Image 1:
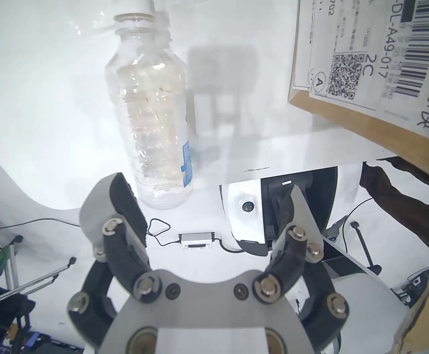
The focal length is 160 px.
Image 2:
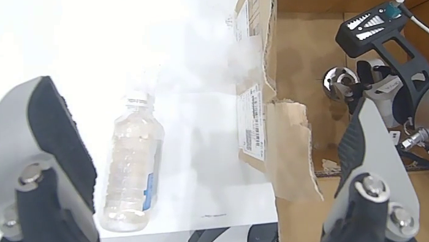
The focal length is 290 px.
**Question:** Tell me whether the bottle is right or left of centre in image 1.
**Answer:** left

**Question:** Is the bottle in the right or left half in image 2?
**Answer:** left

